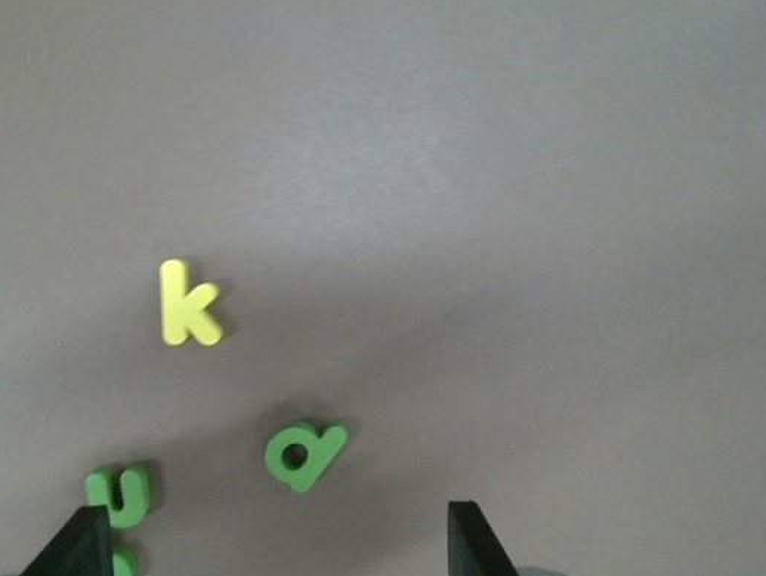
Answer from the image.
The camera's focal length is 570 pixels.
Q1. Lateral offset direction of the yellow letter relative to the TCP: left or right?
A1. left

Q2. Quick check: fingertips to the yellow letter, along the approach axis, how far?
A2. 0.066m

Q3. image from the wrist: is it up or down to get on the yellow letter
A3. up

